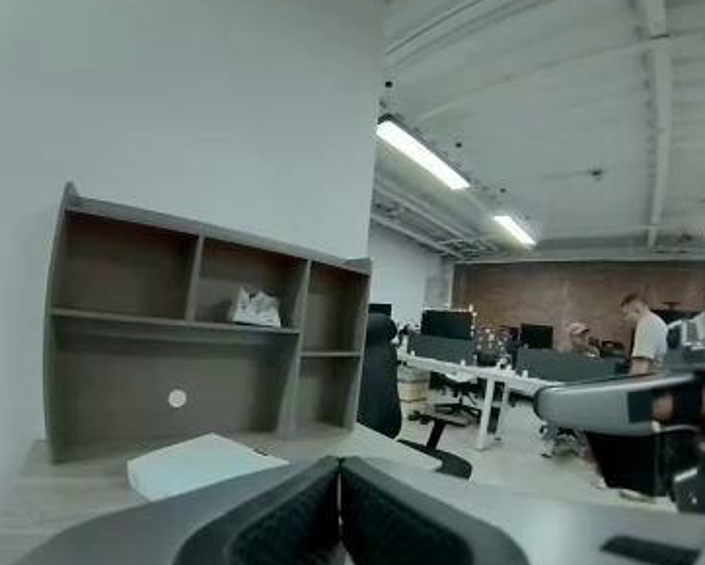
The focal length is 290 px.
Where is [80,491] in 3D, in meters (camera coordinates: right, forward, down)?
(-0.507, 0.333, 0.382)

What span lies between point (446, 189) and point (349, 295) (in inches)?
123.48

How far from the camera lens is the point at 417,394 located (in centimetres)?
328.1

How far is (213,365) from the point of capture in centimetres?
76.7

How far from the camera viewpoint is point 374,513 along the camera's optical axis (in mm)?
77

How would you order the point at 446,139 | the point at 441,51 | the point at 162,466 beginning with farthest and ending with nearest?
the point at 446,139 > the point at 441,51 > the point at 162,466

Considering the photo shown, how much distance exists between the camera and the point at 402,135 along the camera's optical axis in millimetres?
2049

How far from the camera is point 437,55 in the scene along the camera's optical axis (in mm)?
1806

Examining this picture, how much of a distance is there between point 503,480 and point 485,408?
71.7 cm

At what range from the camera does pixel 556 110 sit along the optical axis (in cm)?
206.6

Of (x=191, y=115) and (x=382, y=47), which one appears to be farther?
(x=382, y=47)

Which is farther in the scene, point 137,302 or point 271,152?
point 271,152

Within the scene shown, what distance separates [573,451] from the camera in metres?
2.455

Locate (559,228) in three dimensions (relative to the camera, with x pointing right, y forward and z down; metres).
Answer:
(3.406, 4.377, -0.940)

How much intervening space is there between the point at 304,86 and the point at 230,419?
1.195 meters

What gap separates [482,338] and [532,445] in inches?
52.60

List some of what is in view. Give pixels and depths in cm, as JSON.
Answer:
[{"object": "pale slab", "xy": [197, 464], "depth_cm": 47.3}]

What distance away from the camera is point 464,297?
18.165 ft
